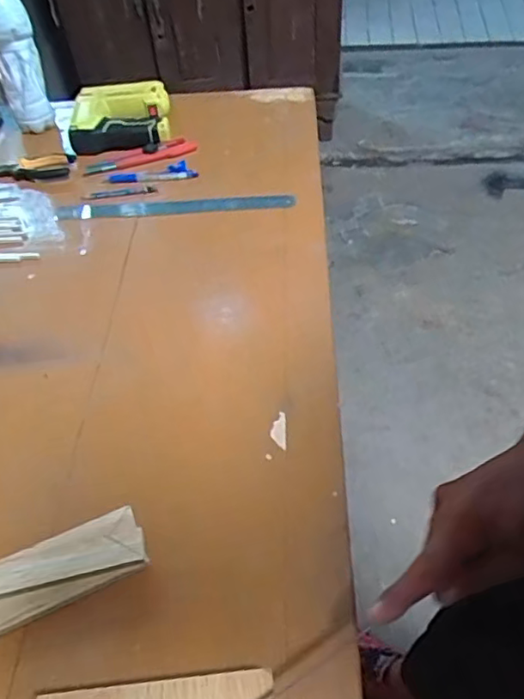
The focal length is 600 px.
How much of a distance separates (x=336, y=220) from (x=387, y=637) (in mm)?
1327

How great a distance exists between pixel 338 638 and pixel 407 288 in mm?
1480

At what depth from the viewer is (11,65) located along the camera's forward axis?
87.4 centimetres

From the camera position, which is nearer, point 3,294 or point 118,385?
point 118,385

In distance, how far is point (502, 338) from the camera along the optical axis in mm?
1688

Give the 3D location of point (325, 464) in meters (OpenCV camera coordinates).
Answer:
(0.058, 0.104, 0.551)

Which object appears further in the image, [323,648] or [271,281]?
[271,281]

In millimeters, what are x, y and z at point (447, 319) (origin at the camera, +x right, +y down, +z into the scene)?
(525, -87, 1737)

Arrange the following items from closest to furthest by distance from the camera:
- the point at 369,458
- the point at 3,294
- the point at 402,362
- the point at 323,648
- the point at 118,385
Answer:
the point at 323,648 → the point at 118,385 → the point at 3,294 → the point at 369,458 → the point at 402,362

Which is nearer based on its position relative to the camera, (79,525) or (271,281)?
(79,525)

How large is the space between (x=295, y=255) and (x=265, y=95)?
39.6 cm

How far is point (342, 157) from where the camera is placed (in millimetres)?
2291

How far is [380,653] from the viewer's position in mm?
1094

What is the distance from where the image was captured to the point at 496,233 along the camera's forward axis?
6.575ft

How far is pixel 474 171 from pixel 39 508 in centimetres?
208.9

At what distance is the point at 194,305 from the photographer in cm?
67.5

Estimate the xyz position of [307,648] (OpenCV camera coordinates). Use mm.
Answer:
(33, 220, 447)

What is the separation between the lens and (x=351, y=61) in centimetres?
265.7

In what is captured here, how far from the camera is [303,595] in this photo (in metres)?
0.474

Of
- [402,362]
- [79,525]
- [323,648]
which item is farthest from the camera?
[402,362]

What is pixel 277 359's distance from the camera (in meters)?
0.623

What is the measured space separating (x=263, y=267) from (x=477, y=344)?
1.117 metres

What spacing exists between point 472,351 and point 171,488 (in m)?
1.301
